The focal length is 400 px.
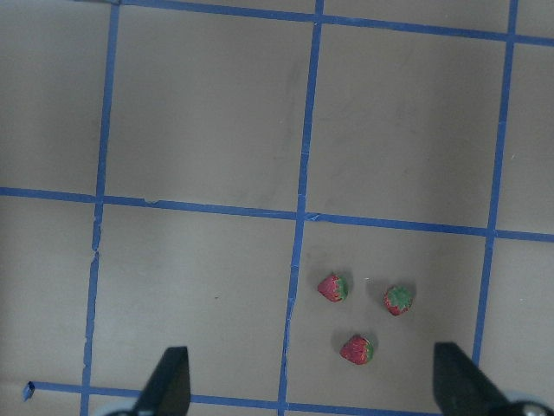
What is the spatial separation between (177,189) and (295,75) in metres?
0.20

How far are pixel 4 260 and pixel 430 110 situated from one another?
1.789ft

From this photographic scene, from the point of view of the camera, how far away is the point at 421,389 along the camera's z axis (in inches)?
19.67

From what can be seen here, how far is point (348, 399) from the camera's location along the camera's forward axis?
1.636 feet

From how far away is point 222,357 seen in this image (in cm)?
49.3

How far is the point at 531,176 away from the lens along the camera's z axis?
49.0cm

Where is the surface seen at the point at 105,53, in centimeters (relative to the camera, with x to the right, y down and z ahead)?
(-20.5, -18.6, 47.6)

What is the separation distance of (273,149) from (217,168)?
70mm

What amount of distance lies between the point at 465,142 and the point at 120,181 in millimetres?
419

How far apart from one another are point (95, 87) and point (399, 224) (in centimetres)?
40.0

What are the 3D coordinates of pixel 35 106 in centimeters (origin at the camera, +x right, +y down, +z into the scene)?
(-29.0, -12.3, 47.7)

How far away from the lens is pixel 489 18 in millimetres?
482

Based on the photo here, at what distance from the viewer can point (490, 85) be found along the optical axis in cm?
48.4

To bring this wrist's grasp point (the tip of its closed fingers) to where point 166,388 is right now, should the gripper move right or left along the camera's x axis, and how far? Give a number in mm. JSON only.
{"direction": "left", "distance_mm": 45}

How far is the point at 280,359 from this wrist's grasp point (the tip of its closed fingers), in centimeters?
35.8

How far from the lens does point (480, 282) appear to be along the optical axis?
0.49 meters

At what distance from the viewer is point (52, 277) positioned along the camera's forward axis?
19.09 inches

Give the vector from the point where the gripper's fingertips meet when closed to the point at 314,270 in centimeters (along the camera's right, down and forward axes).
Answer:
(3.2, 1.7, 33.1)

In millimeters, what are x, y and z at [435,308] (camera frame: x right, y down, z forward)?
(195, 122, 496)

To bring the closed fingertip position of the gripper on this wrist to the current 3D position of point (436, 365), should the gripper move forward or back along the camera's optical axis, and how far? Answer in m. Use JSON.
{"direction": "back", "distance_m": 0.018}

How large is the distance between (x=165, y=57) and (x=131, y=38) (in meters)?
0.05

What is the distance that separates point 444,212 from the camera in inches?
19.32
